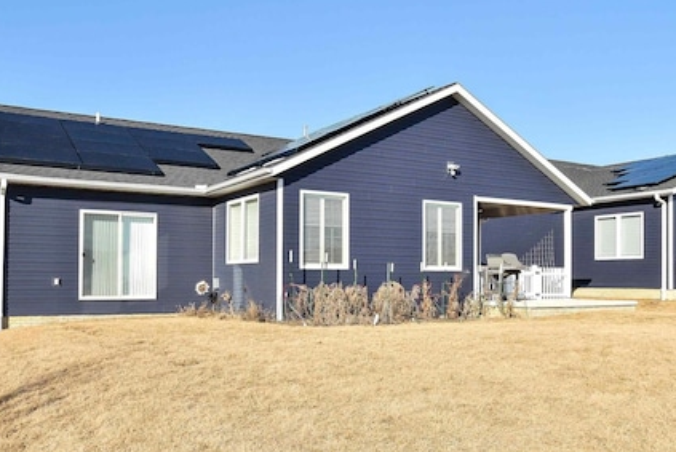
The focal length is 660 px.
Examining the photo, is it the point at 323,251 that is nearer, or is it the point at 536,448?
the point at 536,448

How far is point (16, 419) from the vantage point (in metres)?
6.17

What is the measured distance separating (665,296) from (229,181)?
44.5 ft

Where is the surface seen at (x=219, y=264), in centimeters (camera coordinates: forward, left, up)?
(1503, 271, -88)

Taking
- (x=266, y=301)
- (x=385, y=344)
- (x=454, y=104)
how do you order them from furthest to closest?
(x=454, y=104)
(x=266, y=301)
(x=385, y=344)

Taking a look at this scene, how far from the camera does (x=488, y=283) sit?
631 inches

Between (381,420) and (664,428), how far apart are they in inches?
94.0

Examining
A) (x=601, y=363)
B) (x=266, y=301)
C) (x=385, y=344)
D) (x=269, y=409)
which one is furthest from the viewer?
(x=266, y=301)

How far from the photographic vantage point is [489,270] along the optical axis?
15941mm

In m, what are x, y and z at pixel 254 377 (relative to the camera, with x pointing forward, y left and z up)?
(7.30, 0.93, -1.71)

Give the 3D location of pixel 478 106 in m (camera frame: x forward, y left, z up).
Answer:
(15.68, -3.27, 2.78)

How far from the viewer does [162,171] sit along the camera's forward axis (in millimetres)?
14710

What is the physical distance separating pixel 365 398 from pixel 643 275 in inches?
652

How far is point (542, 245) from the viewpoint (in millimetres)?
21729

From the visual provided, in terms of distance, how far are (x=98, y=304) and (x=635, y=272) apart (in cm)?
1588

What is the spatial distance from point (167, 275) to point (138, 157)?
2.78 metres

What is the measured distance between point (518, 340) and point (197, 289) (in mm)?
8078

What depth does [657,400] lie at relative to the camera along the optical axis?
20.5 feet

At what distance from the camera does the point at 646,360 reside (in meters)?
7.71

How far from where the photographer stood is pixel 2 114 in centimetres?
1649

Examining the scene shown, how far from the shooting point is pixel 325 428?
5.73 meters

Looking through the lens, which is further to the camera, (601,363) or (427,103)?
(427,103)

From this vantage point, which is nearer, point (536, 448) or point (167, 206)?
point (536, 448)
